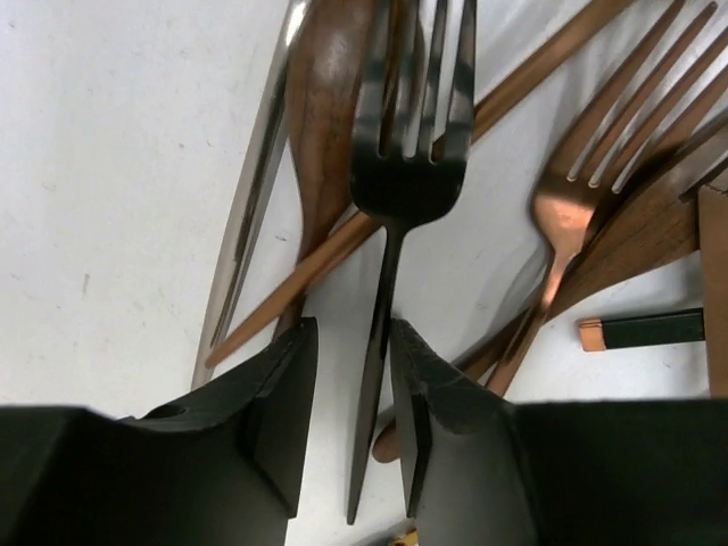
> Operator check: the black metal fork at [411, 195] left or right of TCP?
right
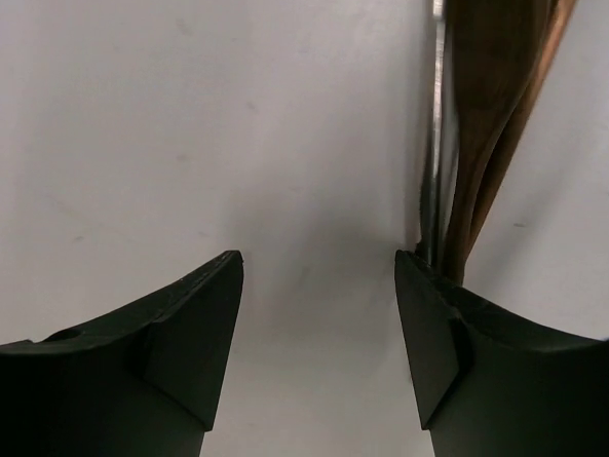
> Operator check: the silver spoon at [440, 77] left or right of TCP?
right
